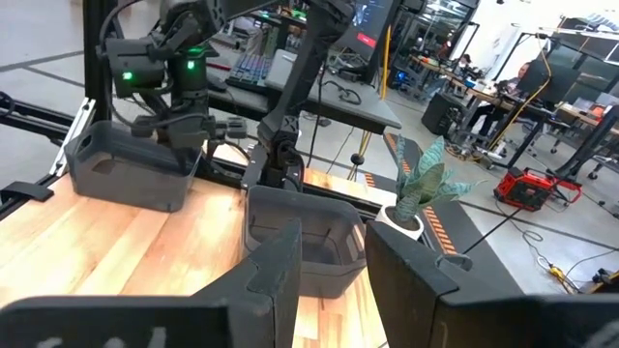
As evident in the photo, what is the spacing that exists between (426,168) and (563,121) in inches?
200.24

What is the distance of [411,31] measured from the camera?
529.5 cm

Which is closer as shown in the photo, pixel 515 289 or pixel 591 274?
pixel 515 289

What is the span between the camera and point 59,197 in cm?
50.3

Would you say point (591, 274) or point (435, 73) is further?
point (435, 73)

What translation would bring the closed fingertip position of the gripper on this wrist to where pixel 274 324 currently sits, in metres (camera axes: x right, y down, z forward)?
(-0.017, 0.009, -0.051)

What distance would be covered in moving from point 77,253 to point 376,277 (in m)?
0.49

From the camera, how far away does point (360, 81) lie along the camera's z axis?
53.70 inches

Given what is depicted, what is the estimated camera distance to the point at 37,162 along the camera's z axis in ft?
1.83

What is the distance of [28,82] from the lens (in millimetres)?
2509

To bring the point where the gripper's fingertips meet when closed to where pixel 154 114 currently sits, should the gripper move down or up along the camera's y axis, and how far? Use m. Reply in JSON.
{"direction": "up", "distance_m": 0.116}

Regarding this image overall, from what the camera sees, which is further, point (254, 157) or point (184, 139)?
point (254, 157)

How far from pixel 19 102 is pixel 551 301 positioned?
0.90 metres

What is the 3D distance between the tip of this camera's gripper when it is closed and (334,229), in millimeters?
454

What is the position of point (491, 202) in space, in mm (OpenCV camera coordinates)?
(2058, 298, 3474)

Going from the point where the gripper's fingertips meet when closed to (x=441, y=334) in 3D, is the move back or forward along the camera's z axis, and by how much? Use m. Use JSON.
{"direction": "back", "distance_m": 0.050}

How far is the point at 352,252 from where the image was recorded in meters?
0.51

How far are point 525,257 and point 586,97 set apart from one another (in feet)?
10.34

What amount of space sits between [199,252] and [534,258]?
3.15m

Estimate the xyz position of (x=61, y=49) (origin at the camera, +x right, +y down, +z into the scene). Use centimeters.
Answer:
(-254.4, -130.3, 319.1)

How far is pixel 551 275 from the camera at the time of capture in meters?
2.58

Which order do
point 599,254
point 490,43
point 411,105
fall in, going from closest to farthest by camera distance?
point 599,254 → point 490,43 → point 411,105

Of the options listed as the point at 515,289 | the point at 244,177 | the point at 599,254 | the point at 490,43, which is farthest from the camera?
the point at 490,43

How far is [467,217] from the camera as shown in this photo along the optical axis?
296.3cm

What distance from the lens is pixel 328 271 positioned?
45.0cm

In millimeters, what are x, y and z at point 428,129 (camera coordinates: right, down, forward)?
(1962, -761, 5054)

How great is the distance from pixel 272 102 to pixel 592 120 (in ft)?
16.23
